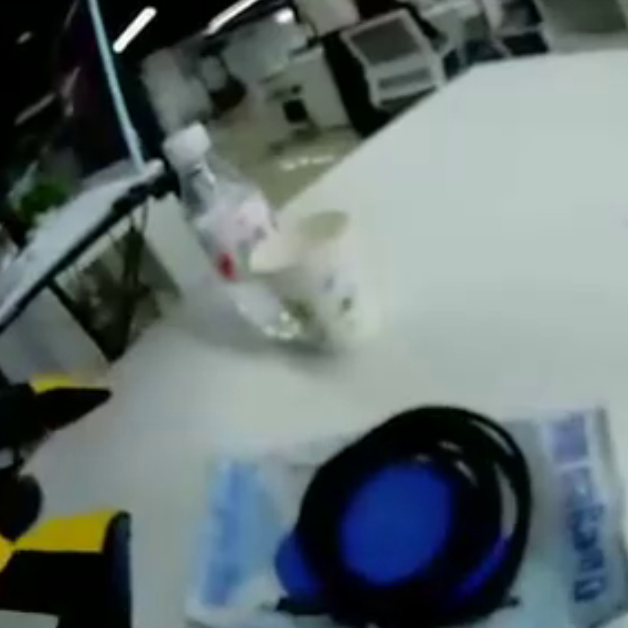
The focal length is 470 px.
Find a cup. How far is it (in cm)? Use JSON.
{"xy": [291, 271], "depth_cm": 28.4}
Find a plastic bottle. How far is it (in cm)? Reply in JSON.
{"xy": [227, 207], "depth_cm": 30.6}
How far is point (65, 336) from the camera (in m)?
1.477
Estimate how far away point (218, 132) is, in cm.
476.4
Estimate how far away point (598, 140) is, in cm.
43.7
